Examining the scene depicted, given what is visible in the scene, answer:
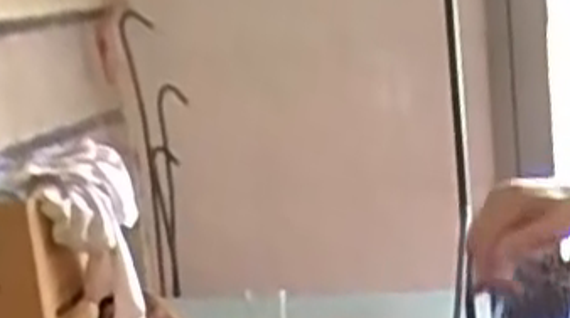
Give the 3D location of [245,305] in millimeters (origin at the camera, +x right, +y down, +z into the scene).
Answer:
(-56, 205, 1614)

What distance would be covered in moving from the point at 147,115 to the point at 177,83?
0.221 metres

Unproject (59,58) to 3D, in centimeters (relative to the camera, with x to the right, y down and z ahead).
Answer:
(-46.3, -20.8, 240.1)

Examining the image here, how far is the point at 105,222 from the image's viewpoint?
5.074ft

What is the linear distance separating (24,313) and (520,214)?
0.763m

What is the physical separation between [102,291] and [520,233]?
2.532 ft

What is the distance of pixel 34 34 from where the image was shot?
2235mm

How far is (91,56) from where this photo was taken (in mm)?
2511

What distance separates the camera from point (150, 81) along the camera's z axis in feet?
7.510

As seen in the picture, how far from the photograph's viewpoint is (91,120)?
2.558 metres

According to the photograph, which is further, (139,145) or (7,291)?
(139,145)

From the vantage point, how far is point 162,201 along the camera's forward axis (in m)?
2.363

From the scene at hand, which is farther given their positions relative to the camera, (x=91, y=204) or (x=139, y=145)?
(x=139, y=145)

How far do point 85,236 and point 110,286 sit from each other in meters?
0.103

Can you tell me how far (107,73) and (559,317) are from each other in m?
1.404

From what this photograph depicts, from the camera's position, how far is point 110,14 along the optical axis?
251.9cm

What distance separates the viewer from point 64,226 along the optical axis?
1.503 meters

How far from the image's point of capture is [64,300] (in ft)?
4.988

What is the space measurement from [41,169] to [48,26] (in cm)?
78.5

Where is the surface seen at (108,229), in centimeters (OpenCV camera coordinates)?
(-23.6, 9.5, 155.3)
